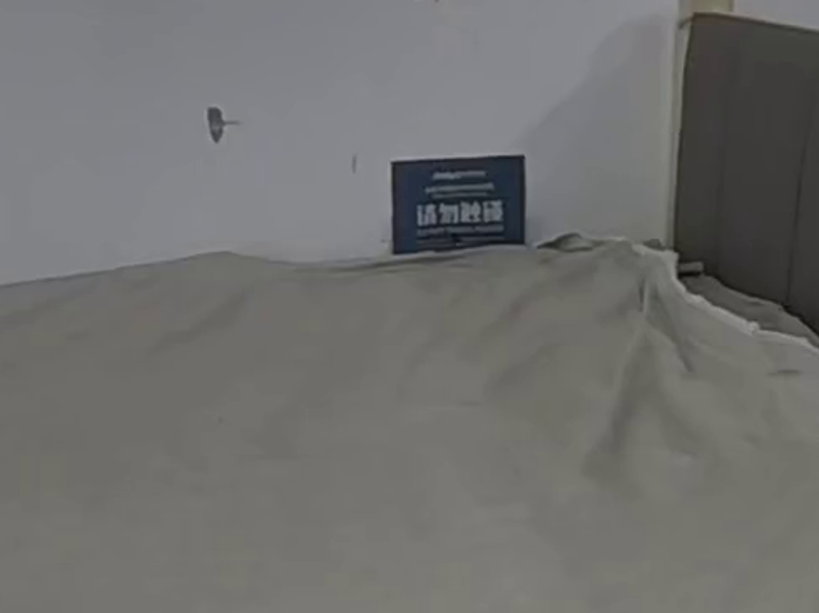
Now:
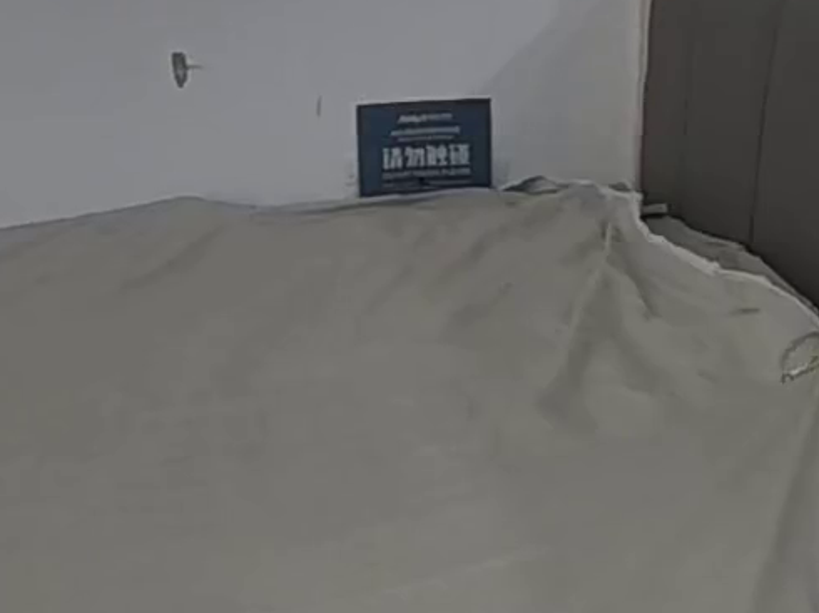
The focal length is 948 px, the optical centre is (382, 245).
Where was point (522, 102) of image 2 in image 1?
[556, 159]
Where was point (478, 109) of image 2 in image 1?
[512, 165]
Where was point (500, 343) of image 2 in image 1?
[542, 405]
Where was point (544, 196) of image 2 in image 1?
[579, 253]
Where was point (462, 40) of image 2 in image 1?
[495, 97]
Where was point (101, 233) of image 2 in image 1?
[135, 287]
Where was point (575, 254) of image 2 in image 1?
[614, 314]
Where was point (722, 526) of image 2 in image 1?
[769, 590]
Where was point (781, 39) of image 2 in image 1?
out of view
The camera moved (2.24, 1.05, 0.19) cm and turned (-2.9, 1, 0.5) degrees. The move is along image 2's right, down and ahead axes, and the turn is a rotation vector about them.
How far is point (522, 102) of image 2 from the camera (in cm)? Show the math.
In image 1: (556, 159)
Lens distortion: small
Corrected for the turn = (556, 159) rotated by (2.9, -1, -0.5) degrees = (539, 109)
Parallax in x = 539 - 522 = 17 px
Pixels from centre = 539 - 382 = 157 px
Depth = (focal length * move right - pixels from centre * move ahead) / parallax = (948 * 2.24 - 157 * 0.19) / 17 = (2123.52 - 29.83) / 17 = 2093.69 / 17 = 123.2 cm
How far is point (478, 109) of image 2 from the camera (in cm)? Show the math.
In image 1: (512, 165)
Lens distortion: small
Corrected for the turn = (512, 165) rotated by (2.9, -1, -0.5) degrees = (495, 116)
Parallax in x = 495 - 478 = 17 px
Pixels from centre = 495 - 382 = 113 px
Depth = (focal length * move right - pixels from centre * move ahead) / parallax = (948 * 2.24 - 113 * 0.19) / 17 = (2123.52 - 21.47) / 17 = 2102.05 / 17 = 123.7 cm
